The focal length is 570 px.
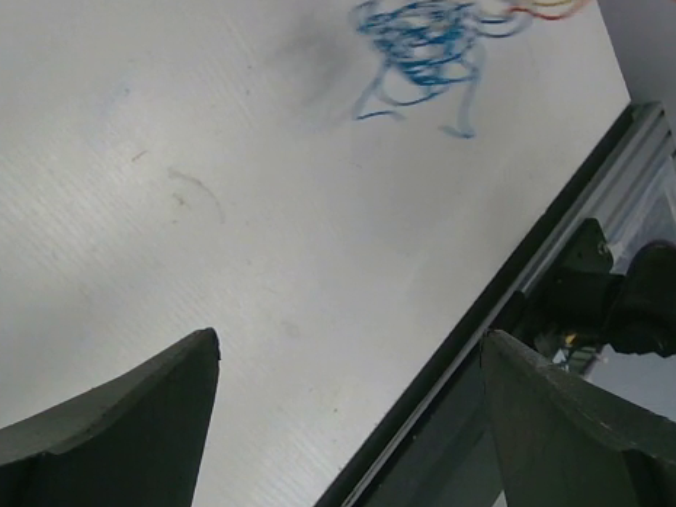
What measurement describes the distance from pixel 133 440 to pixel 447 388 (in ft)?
1.417

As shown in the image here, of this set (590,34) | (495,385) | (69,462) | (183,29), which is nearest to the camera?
(69,462)

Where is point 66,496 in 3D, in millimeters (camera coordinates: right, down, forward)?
(-35, 31, 73)

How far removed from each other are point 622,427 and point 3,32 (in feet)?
1.089

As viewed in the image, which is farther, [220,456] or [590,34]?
[590,34]

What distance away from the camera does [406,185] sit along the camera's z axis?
0.458 metres

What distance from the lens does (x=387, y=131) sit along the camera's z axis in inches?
17.51

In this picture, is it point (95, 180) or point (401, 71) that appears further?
point (401, 71)

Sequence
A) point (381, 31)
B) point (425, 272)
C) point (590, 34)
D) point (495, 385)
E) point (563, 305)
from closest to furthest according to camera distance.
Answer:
point (495, 385), point (381, 31), point (425, 272), point (563, 305), point (590, 34)

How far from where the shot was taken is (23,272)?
303mm

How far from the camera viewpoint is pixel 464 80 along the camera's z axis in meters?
0.494

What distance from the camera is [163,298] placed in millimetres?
347

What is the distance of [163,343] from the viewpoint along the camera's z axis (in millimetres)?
348

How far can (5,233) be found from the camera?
29.8cm

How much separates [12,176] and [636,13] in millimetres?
659

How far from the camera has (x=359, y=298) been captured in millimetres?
435

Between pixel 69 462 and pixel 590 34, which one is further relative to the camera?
pixel 590 34

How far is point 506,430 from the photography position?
0.408 ft

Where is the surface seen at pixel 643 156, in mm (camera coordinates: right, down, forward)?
(369, -117, 679)

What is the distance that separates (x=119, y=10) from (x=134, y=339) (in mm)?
188

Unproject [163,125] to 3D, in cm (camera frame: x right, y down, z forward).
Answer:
(-10.4, -7.6, 34.5)

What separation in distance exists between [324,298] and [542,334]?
0.847ft

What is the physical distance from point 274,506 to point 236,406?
8.3 centimetres
